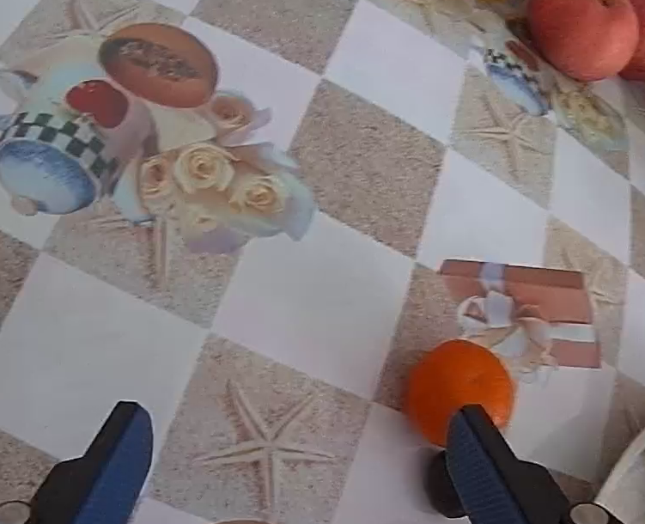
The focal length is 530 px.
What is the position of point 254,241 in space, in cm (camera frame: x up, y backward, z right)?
(0.7, -19.2, -2.5)

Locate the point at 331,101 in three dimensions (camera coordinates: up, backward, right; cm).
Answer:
(6.9, -22.2, 0.4)

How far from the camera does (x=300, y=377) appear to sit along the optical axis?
0.184m

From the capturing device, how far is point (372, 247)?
20.9cm

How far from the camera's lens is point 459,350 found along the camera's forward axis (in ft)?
0.581

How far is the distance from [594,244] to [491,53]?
0.120 metres

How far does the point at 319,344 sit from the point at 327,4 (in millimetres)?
164

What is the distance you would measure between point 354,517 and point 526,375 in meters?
0.099

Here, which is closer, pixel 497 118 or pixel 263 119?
pixel 263 119

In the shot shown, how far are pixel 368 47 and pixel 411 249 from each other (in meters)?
0.101

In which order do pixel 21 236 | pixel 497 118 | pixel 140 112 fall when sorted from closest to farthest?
1. pixel 21 236
2. pixel 140 112
3. pixel 497 118

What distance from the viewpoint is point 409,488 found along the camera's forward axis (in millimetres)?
186

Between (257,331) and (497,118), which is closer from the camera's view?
(257,331)

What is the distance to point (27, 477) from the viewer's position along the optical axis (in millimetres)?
140

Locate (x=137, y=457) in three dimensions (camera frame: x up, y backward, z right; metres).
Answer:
(-0.038, -0.094, -0.036)

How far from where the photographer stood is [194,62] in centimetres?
20.5

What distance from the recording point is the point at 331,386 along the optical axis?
187mm

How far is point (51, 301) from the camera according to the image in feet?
0.524

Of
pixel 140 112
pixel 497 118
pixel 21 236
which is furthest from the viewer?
pixel 497 118

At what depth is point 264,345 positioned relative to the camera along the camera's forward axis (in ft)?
0.599

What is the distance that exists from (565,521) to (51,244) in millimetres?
170

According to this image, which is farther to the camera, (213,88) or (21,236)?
(213,88)

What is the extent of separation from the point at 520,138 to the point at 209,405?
0.662 feet
